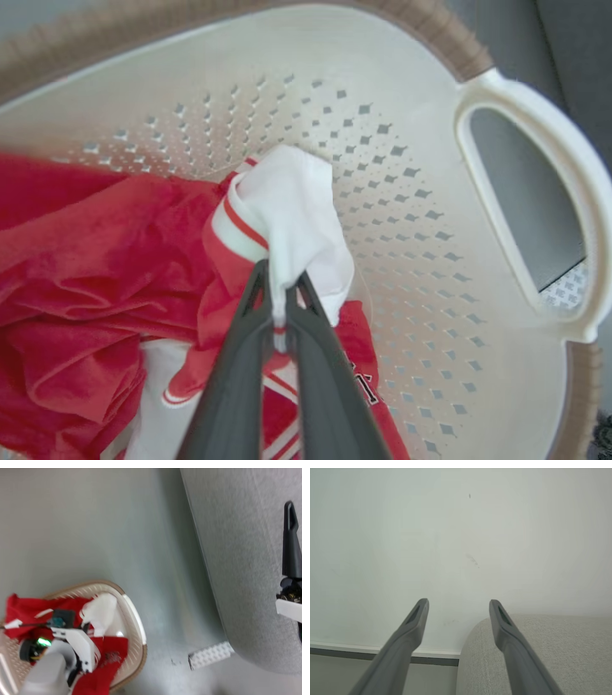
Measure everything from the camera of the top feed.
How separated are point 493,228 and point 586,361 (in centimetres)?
6.1

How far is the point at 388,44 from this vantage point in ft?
0.38

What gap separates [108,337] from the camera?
141mm

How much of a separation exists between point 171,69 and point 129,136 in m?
0.04

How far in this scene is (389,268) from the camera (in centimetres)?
19.6

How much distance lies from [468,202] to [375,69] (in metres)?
0.07

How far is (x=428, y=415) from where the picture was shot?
0.567ft

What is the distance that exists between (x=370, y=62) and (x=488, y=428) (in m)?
0.17

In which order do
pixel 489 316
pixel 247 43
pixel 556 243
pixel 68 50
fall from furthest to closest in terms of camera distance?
pixel 556 243, pixel 489 316, pixel 247 43, pixel 68 50

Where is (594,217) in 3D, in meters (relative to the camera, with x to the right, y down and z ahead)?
(0.088, -0.004, 0.101)

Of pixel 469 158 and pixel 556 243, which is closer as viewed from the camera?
pixel 469 158

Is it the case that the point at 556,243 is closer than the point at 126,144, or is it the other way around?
the point at 126,144

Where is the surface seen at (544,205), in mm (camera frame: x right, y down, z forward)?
(242, -24, 338)

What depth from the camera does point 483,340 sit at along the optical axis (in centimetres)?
15.9

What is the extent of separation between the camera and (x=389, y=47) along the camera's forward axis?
11.6 centimetres

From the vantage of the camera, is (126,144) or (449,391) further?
(449,391)

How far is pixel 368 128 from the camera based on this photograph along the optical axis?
14.8 centimetres

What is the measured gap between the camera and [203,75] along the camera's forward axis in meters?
0.12

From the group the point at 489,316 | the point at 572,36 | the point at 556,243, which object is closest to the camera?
the point at 489,316

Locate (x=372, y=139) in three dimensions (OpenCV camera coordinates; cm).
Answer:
(3.1, -4.2, 15.1)

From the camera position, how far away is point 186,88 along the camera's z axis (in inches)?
4.89

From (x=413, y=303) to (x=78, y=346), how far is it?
0.18 m

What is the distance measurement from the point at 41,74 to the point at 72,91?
0.01 m
